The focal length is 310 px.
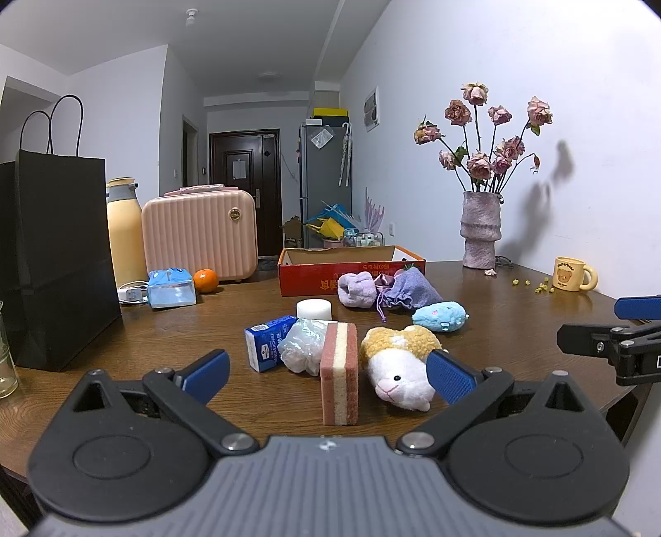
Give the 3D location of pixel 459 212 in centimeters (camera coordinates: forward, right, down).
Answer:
(134.9, 61.3, -29.7)

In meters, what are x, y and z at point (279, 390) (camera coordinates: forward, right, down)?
(0.333, -0.056, 0.130)

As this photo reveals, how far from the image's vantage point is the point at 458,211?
1349mm

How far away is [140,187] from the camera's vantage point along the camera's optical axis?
97.72 inches

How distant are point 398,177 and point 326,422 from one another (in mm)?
2010

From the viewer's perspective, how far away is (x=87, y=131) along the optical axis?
2.186 meters

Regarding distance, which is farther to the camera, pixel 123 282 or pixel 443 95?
pixel 443 95

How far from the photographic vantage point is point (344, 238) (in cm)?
273.1

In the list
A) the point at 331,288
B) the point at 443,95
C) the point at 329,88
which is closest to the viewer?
the point at 331,288

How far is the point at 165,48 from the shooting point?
215.6 centimetres

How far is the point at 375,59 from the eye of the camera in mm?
2146

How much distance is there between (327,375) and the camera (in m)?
0.257

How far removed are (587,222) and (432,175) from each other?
3.318 ft

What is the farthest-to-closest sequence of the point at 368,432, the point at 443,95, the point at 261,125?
1. the point at 261,125
2. the point at 443,95
3. the point at 368,432

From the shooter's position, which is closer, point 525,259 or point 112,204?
point 112,204

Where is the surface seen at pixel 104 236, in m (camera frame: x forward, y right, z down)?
(0.482, -0.436, -0.078)

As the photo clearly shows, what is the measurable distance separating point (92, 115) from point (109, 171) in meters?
0.700

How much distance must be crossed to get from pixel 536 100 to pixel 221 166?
4788 mm

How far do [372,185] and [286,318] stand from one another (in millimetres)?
2405

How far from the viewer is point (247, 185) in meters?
4.747

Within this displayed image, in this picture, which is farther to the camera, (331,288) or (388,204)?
(388,204)

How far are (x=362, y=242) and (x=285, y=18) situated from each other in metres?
2.214

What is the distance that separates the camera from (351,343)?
295mm
